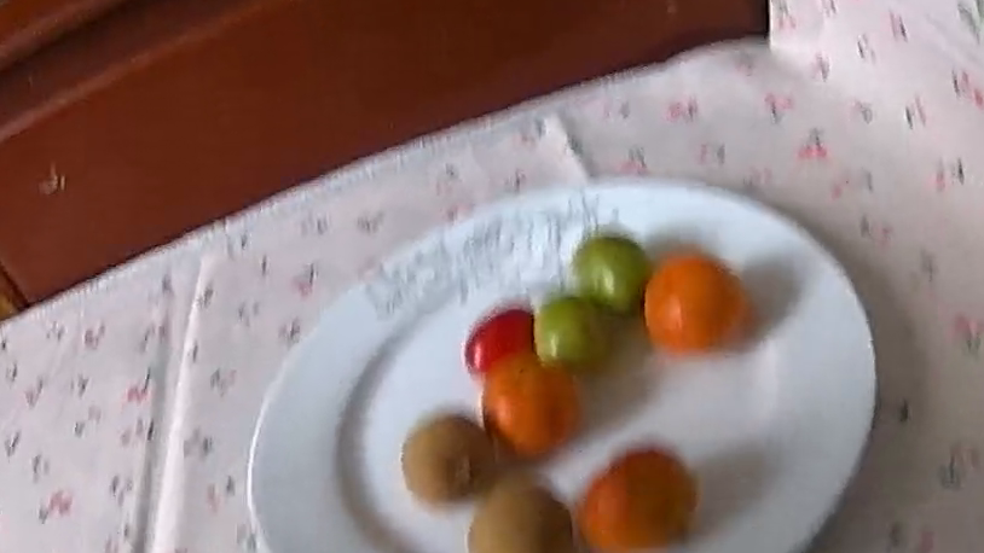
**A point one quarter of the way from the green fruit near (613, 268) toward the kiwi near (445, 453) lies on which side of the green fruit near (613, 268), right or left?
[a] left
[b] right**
a

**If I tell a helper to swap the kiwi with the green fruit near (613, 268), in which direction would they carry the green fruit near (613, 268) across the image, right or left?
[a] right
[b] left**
b

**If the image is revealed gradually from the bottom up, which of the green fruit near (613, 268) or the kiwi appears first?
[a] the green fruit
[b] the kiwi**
b

